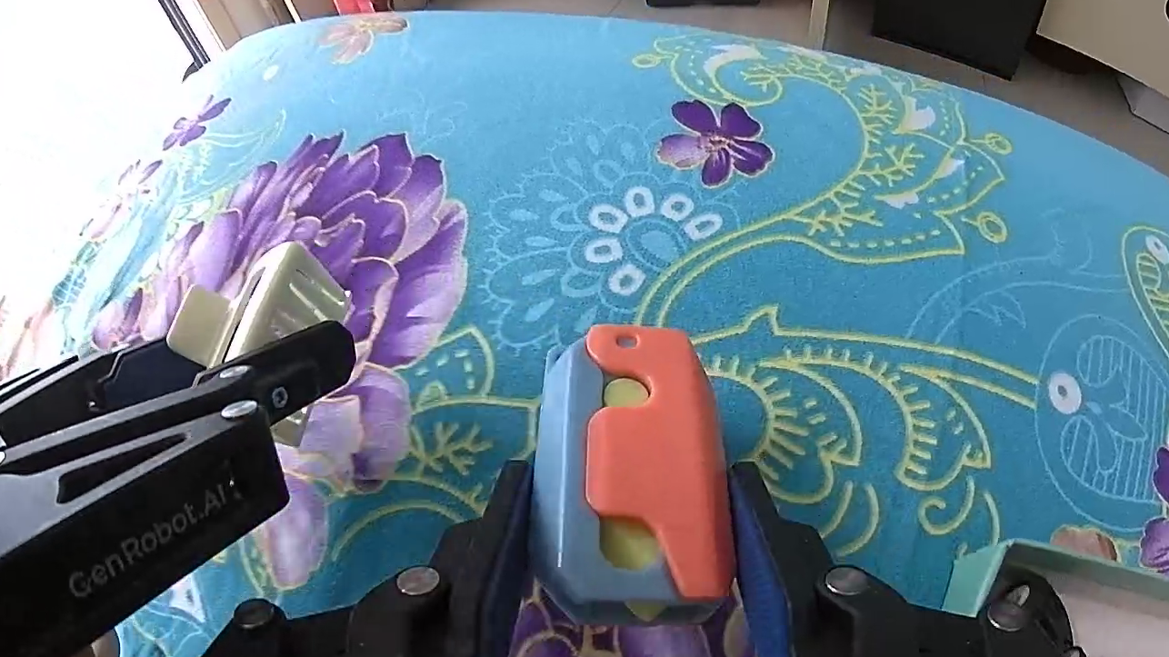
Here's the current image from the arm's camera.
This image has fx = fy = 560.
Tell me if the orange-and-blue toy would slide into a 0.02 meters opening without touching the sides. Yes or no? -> No
